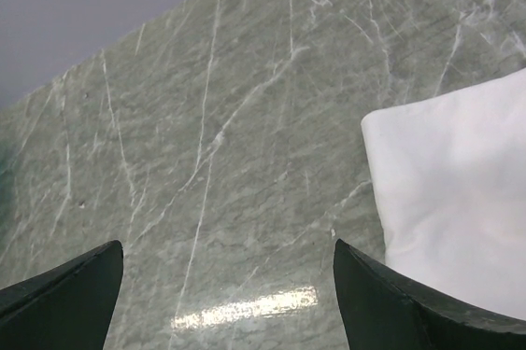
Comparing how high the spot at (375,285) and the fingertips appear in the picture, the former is lower.
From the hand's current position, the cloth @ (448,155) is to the right.
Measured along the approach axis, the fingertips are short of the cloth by 0.14m.
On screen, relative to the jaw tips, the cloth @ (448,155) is higher.
